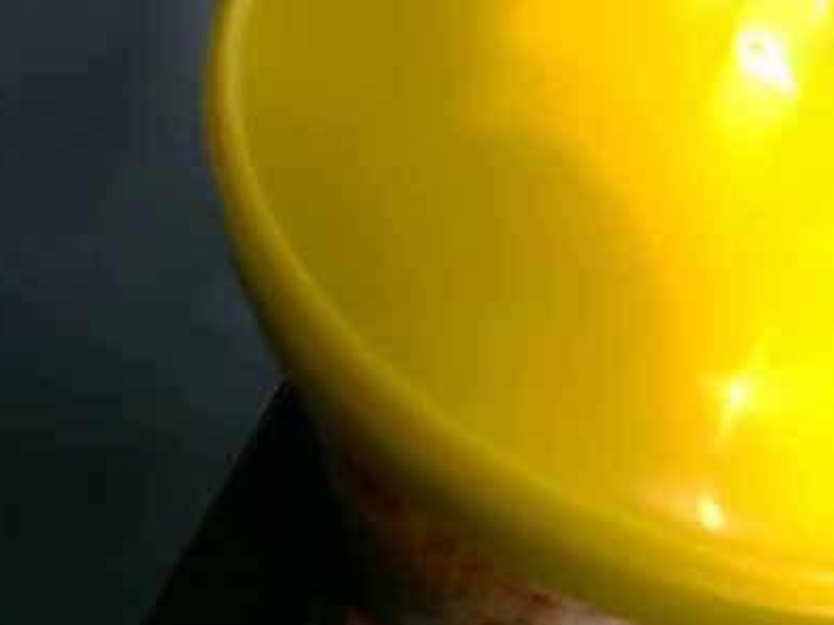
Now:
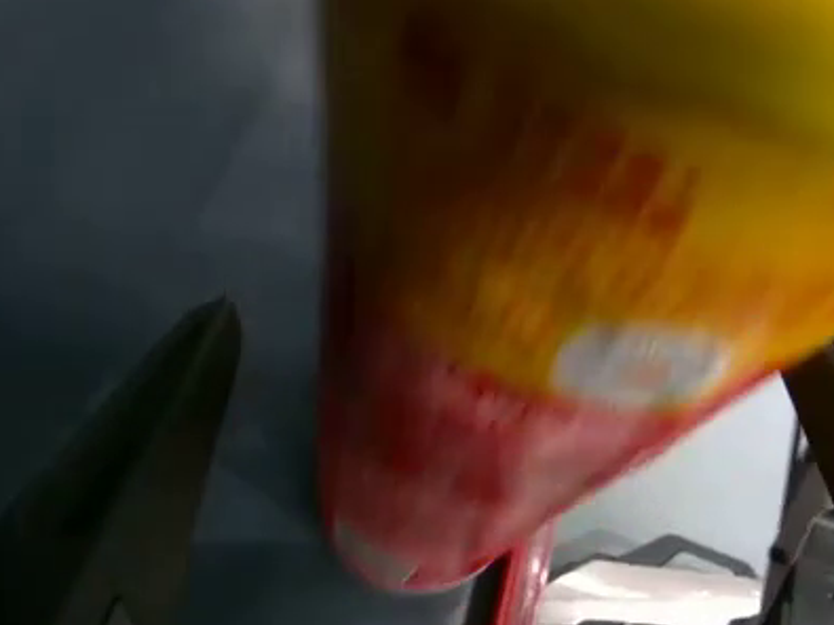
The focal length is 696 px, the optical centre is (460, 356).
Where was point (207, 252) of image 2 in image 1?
[211, 343]
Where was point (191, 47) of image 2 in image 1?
[187, 130]
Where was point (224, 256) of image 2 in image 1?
[228, 347]
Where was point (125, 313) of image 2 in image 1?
[131, 411]
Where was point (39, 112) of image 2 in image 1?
[37, 204]
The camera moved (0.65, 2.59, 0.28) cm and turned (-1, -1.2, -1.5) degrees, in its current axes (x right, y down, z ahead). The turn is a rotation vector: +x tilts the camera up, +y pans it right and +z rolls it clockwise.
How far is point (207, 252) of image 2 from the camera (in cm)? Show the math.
In image 1: (211, 343)
Lens distortion: small
Corrected for the turn = (211, 343) rotated by (1, 1.2, 1.5) degrees = (228, 325)
Parallax in y = 325 - 252 = 73 px
Pixels from centre = 325 - 356 = -31 px
Depth = (focal length * move down - pixels from centre * move ahead) / parallax = (696 * 2.59 - (-31) * 0.28) / 73 = (1802.64 - (-8.68)) / 73 = 1811.32 / 73 = 24.8 cm
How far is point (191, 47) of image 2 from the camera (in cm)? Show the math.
In image 1: (187, 130)
Lens distortion: small
Corrected for the turn = (187, 130) rotated by (1, 1.2, 1.5) degrees = (208, 111)
Parallax in y = 111 - 47 = 64 px
Pixels from centre = 111 - 356 = -245 px
Depth = (focal length * move down - pixels from centre * move ahead) / parallax = (696 * 2.59 - (-245) * 0.28) / 64 = (1802.64 - (-68.6)) / 64 = 1871.24 / 64 = 29.2 cm
